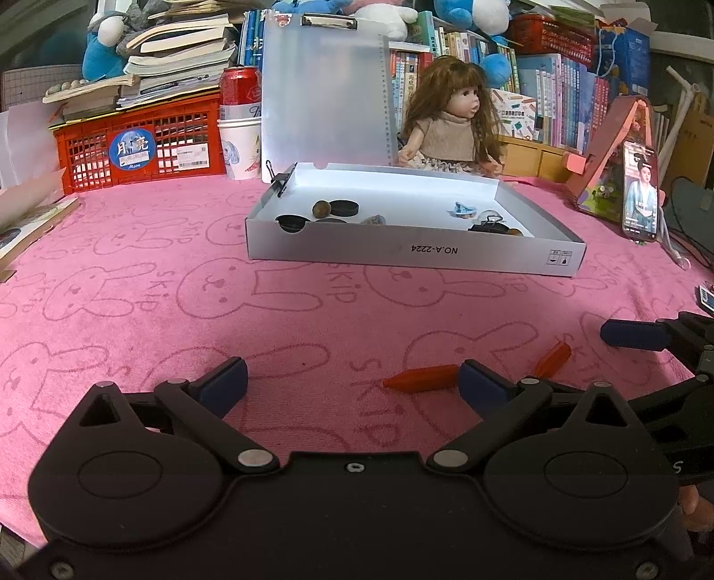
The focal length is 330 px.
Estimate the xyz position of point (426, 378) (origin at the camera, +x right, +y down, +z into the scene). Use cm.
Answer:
(3.5, 4.8, 15.6)

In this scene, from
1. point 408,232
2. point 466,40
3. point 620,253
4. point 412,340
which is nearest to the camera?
point 412,340

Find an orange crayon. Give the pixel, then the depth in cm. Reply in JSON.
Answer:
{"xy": [422, 377], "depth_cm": 15.6}

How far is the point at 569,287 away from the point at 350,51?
1.655 ft

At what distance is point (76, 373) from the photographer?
13.8 cm

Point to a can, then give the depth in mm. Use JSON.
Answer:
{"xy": [241, 88], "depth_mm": 408}

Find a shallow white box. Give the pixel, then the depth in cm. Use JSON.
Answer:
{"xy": [414, 254], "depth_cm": 25.7}

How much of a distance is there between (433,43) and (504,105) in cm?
19.0

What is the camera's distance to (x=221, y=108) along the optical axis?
1.412 feet

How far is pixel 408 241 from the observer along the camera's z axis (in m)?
0.251

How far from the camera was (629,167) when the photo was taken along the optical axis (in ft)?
1.261

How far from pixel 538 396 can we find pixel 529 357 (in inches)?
4.47

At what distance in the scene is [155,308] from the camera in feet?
0.651

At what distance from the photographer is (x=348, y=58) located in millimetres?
484

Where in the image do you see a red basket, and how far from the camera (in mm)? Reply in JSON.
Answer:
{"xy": [138, 142], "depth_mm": 472}

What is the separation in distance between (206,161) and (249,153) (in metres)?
0.100

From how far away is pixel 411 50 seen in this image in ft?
1.648

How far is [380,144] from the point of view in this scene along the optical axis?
0.522 meters

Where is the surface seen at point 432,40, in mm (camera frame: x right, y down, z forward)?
(151, -469, 514)

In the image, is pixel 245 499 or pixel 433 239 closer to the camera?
pixel 245 499

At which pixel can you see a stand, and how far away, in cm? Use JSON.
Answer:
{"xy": [608, 158], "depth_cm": 42.1}

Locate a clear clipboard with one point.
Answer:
(325, 98)

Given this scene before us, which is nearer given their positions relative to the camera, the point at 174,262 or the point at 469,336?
the point at 469,336
